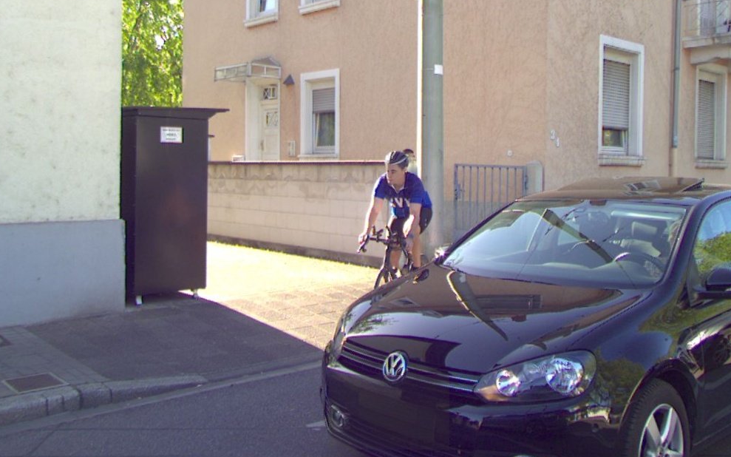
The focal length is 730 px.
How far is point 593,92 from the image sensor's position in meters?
13.3

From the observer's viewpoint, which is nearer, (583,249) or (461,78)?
(583,249)

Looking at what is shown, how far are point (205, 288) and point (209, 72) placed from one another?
40.8ft

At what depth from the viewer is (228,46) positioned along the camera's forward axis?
18704 millimetres

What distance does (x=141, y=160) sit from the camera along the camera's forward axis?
7.23 metres

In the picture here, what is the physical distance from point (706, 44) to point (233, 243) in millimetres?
10797

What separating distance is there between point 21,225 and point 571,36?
9.63 meters

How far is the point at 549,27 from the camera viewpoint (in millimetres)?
12195

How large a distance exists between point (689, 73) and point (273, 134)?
9438 mm

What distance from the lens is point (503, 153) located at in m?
13.0

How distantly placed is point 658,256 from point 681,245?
720mm

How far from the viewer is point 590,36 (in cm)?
1312

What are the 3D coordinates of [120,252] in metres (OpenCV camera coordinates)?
(-2.39, 0.23, 7.00)

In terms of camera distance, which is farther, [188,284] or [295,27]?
[295,27]

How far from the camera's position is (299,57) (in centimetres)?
1667

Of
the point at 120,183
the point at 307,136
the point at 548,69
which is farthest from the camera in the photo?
the point at 307,136

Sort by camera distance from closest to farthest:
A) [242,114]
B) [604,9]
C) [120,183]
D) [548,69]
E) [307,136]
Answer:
[120,183] → [548,69] → [604,9] → [307,136] → [242,114]

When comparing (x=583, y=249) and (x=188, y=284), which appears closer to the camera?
(x=583, y=249)

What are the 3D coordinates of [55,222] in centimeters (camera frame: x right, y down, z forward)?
(-285, -5, 654)

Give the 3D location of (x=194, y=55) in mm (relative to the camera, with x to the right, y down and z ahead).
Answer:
(-4767, -4623, 19895)

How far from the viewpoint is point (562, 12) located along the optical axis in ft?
40.8

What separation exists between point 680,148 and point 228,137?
419 inches

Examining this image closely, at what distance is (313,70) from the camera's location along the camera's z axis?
16390 mm
